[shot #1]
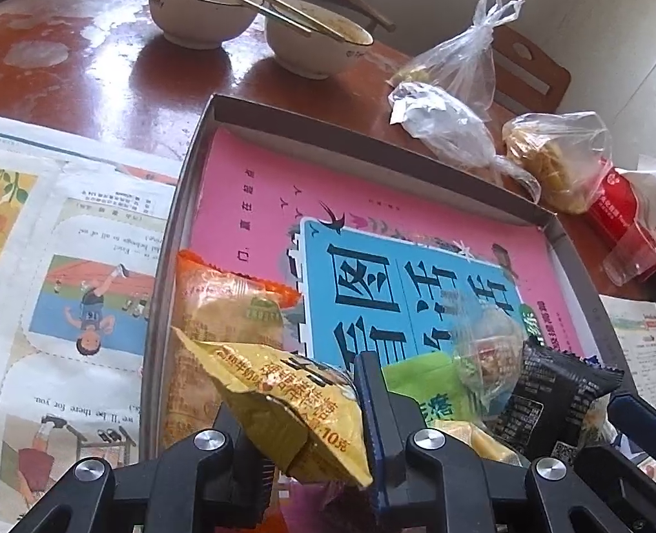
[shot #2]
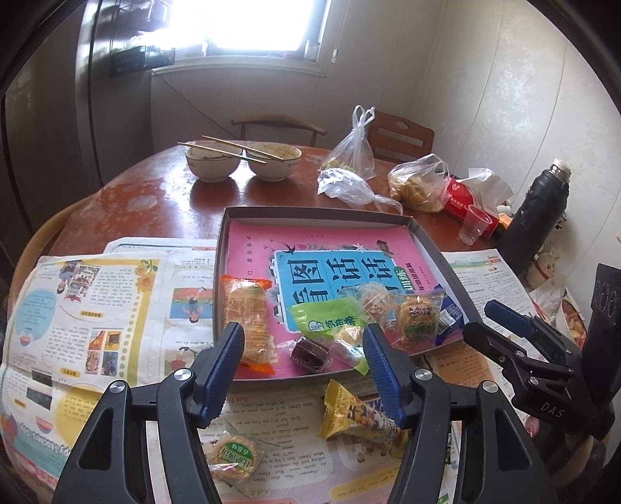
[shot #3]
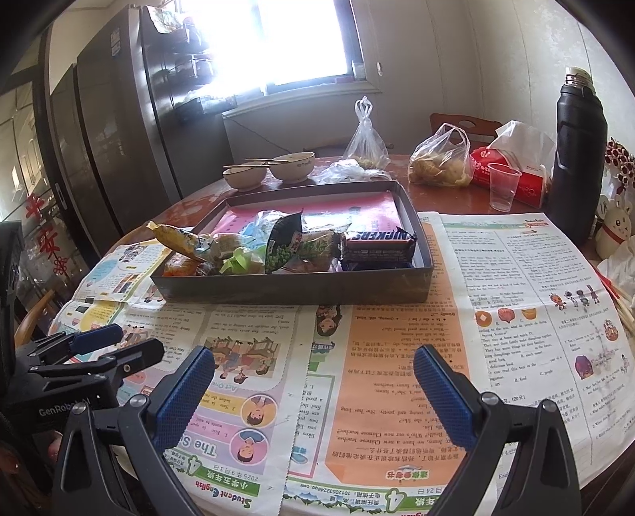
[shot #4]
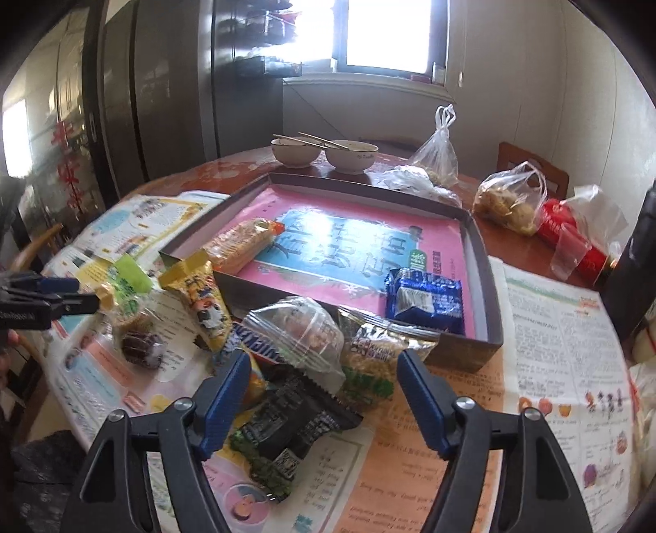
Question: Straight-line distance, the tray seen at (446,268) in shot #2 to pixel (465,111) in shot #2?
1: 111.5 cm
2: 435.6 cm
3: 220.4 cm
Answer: 1

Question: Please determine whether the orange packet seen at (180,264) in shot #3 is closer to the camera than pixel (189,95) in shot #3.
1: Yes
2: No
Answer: 1

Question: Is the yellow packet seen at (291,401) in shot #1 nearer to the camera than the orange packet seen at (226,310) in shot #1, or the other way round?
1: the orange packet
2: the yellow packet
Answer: 2

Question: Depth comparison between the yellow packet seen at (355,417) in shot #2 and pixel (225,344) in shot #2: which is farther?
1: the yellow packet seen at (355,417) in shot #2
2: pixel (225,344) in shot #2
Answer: 1

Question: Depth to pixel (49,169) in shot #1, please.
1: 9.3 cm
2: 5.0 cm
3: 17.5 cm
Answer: 3

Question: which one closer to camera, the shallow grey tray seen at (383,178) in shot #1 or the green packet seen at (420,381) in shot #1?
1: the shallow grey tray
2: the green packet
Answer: 2

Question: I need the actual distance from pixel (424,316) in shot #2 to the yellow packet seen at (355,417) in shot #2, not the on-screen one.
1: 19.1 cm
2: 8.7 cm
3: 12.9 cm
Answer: 3

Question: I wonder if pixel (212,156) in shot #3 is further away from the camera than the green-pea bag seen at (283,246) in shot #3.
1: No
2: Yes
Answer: 2

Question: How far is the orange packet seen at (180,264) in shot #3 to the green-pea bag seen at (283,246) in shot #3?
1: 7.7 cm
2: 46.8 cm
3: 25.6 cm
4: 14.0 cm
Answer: 4

